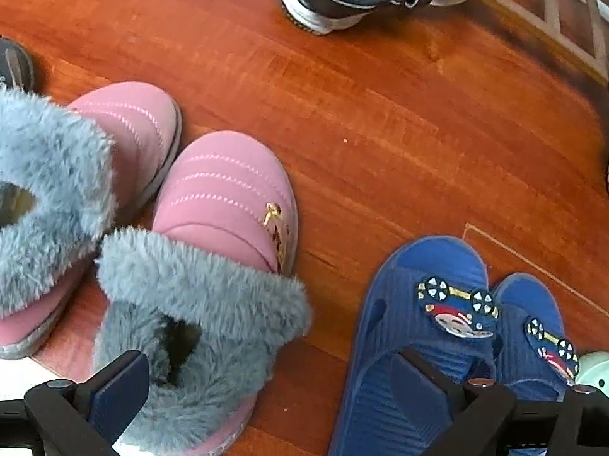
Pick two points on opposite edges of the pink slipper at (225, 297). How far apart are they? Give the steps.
True size ≈ 8.2 cm
Edges: (104, 291), (306, 301)
Apparent size = √((306 − 104)² + (301 − 291)²) = 202 px
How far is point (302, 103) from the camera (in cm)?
34.1
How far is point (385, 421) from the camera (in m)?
0.253
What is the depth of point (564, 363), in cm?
25.8
